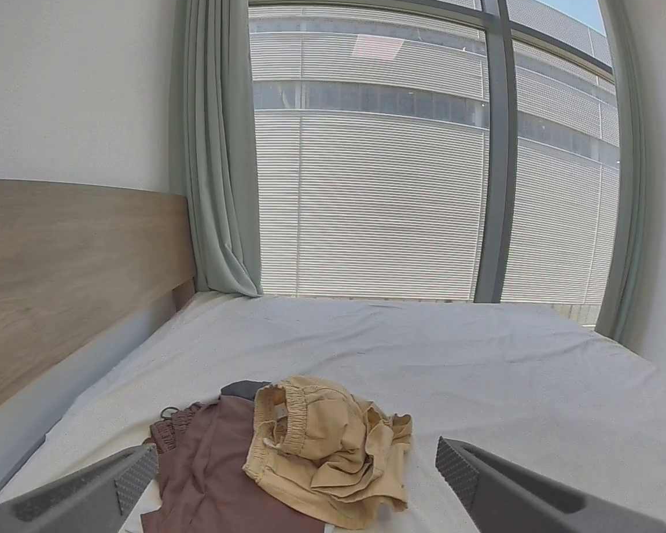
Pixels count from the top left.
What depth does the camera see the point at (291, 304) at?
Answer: 1326 mm.
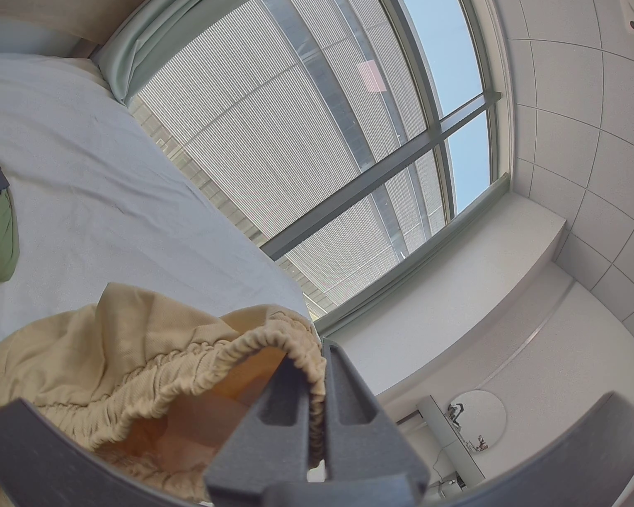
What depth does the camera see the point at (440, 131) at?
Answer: 1400 mm.
